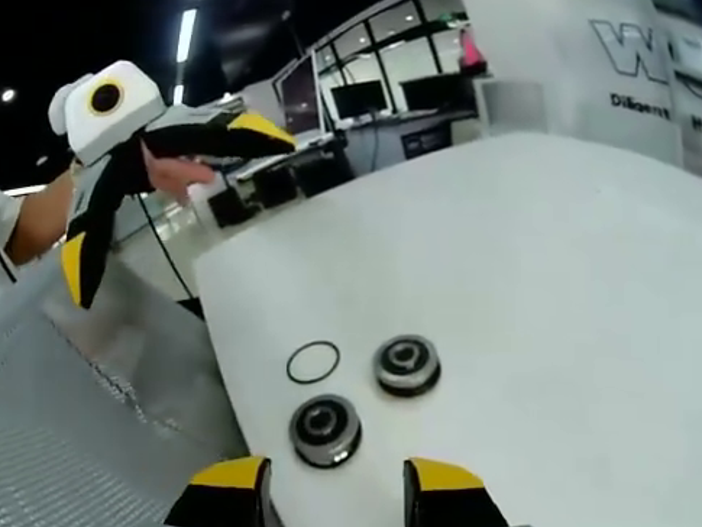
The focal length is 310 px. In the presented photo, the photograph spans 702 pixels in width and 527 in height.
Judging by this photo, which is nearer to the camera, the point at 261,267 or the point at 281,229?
the point at 261,267

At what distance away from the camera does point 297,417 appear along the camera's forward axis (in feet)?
0.53

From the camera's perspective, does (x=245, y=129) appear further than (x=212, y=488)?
Yes

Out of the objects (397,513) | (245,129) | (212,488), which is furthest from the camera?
(245,129)

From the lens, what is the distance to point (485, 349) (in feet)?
0.63

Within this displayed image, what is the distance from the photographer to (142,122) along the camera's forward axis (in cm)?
17.6

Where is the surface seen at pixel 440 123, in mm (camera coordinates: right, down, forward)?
(658, -1046, 2024)

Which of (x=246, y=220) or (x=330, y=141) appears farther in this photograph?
(x=246, y=220)

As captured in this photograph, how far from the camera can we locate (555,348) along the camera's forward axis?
17.4 centimetres

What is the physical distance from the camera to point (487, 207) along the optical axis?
1.306 feet

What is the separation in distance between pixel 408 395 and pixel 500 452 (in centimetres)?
6.8

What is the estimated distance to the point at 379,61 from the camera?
10.830 ft

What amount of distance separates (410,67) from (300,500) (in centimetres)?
392.0

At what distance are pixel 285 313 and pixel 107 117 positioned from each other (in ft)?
0.80

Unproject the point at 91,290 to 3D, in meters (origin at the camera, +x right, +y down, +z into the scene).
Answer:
(-0.147, 0.009, 0.127)

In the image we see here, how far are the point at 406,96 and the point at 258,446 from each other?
3.62 meters

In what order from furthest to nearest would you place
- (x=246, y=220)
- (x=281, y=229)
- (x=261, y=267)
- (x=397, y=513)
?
(x=246, y=220)
(x=281, y=229)
(x=261, y=267)
(x=397, y=513)

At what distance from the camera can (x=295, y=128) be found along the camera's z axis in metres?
0.88

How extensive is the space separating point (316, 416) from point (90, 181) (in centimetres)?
22.7

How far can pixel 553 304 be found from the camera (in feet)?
0.69

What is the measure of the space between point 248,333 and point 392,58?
3953mm

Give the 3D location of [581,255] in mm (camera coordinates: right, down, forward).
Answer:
(240, -18, 254)

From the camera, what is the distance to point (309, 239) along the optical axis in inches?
17.69
